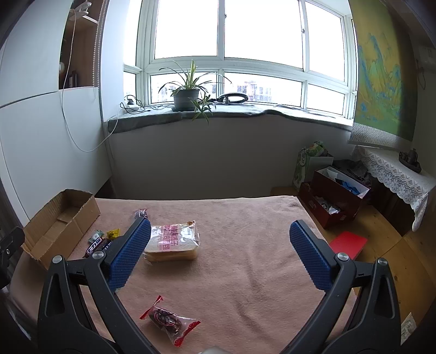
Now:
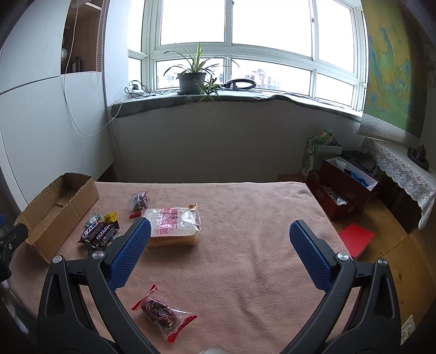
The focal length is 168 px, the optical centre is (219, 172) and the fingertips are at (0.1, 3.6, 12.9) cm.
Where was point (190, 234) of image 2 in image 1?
[190, 248]
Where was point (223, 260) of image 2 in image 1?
[221, 271]
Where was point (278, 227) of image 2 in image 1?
[270, 240]
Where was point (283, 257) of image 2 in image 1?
[276, 266]
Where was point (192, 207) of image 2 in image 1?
[191, 224]
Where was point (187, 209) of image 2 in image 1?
[186, 226]
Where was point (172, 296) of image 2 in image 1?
[176, 305]
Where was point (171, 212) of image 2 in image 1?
[171, 229]
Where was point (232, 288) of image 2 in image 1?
[231, 296]
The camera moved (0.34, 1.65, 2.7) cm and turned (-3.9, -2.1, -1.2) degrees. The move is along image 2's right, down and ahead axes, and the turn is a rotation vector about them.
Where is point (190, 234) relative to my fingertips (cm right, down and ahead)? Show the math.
In image 1: (190, 248)
Lens distortion: small
Without the rotation = (190, 248) rotated by (3.9, 2.1, 1.2) degrees = (196, 234)
Shift in x = 196 - 190 = 6 px, too small to triangulate
Depth by eye ≈ 26.3 cm
Right of the camera ≈ -4.7 cm
Down from the camera ≈ 10.3 cm
Offset = (right, down, depth) - fingertips = (-4.7, 10.3, 26.3) - (0.1, 3.6, 12.9) = (-4.8, 6.7, 13.4) cm
Would closing now pinch that exact spot? no
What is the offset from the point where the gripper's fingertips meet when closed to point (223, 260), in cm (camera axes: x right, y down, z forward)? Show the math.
In image 1: (221, 271)
Lens distortion: too large to triangulate
Depth by eye ≈ 25.1 cm
Right of the camera ≈ 0.8 cm
Down from the camera ≈ 14.6 cm
Offset = (right, down, depth) - fingertips = (0.8, 14.6, 25.1) - (0.1, 3.6, 12.9) = (0.7, 11.0, 12.2) cm
Would closing now pinch that exact spot? no
